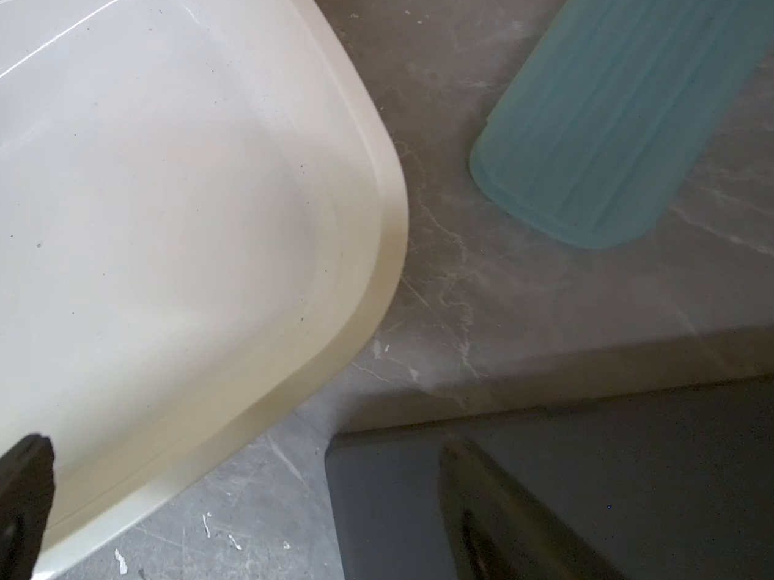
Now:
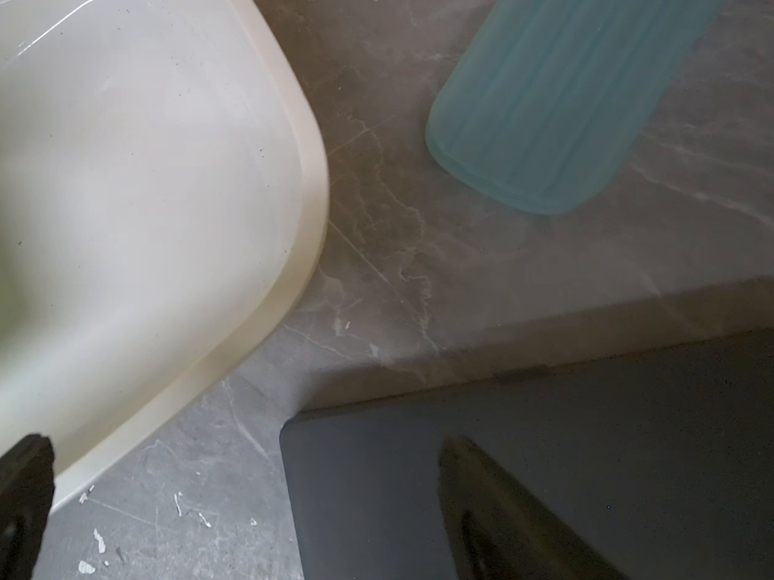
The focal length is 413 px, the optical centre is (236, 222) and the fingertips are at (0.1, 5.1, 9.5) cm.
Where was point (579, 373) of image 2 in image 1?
[625, 409]
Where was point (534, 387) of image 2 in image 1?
[583, 421]
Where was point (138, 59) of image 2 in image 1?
[171, 62]
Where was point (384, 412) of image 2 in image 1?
[425, 440]
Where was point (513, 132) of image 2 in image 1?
[557, 166]
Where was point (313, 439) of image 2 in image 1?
[357, 465]
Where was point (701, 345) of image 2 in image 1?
[734, 385]
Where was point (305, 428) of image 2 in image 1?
[348, 454]
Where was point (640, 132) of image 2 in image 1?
[684, 175]
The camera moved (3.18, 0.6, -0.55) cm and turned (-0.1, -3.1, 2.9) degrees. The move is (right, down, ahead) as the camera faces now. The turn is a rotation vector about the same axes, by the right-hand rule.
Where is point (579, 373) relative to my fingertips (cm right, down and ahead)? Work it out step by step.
Match in image 1: (625, 409)
Lens distortion: small
With the camera's turn undone = (625, 409) rotated by (0.1, 3.1, -2.9) degrees = (679, 397)
Shift in x = 679 - 579 = 100 px
Pixels from centre = 679 - 236 = 443 px
Depth = (focal length * move right - pixels from centre * move ahead) / shift = (413 * 3.18 - 443 * (-0.55)) / 100 = (1313.34 - (-243.65)) / 100 = 1556.99 / 100 = 15.6 cm
Right of the camera ~ 13.0 cm
Down from the camera ~ 5.3 cm
From the fingertips = (right, down, depth) - fingertips = (13.0, 5.3, 15.6) - (0.1, 5.1, 9.5) = (12.9, 0.2, 6.1) cm
Between the fingers? no
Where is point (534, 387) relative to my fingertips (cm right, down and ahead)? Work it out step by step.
Match in image 1: (583, 421)
Lens distortion: small
With the camera's turn undone = (583, 421) rotated by (0.1, 3.1, -2.9) degrees = (633, 411)
Shift in x = 633 - 534 = 99 px
Pixels from centre = 633 - 236 = 397 px
Depth = (focal length * move right - pixels from centre * move ahead) / shift = (413 * 3.18 - 397 * (-0.55)) / 99 = (1313.34 - (-218.35)) / 99 = 1531.69 / 99 = 15.5 cm
Right of the camera ~ 11.2 cm
Down from the camera ~ 5.8 cm
From the fingertips = (right, down, depth) - fingertips = (11.2, 5.8, 15.5) - (0.1, 5.1, 9.5) = (11.1, 0.7, 6.0) cm
Between the fingers? no
